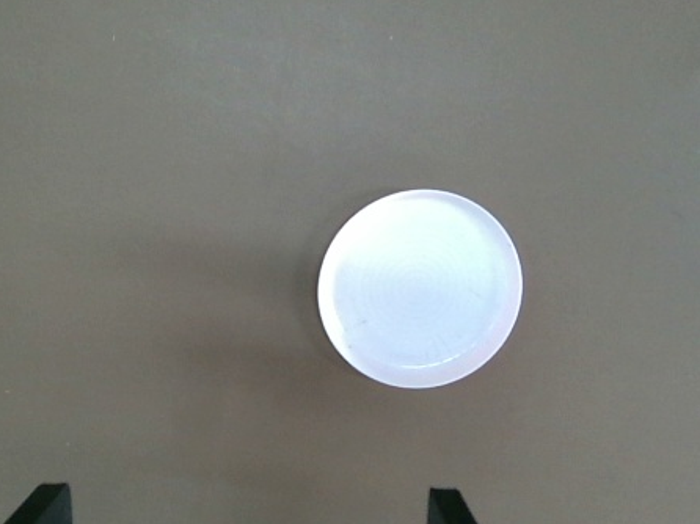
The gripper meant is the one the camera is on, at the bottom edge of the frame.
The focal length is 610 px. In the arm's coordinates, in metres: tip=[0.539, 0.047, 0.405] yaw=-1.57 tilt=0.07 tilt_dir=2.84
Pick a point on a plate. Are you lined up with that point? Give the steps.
Plate: at (419, 287)
Where the gripper would land: (288, 266)
Gap right in the image ≈ 0.121 m
Gap up in the image ≈ -0.019 m
Image right, in the arm's axes = (cos(yaw), sin(yaw)) = (cos(-1.57), sin(-1.57)) = (0.001, -1.000)
Image up, in the arm's axes = (-sin(yaw), cos(yaw)) = (1.000, 0.001)
Move = gap right * image right + gap up * image up = 0.121 * (0.001, -1.000) + (-0.019) * (1.000, 0.001) = (-0.019, -0.121) m
Goal = tip + move = (0.539, 0.047) + (-0.019, -0.121) = (0.520, -0.074) m
Distance to move = sqrt((-0.019)^2 + (-0.121)^2) = 0.122 m
Lined up (within 0.02 m)? 0.122 >= 0.02, so no
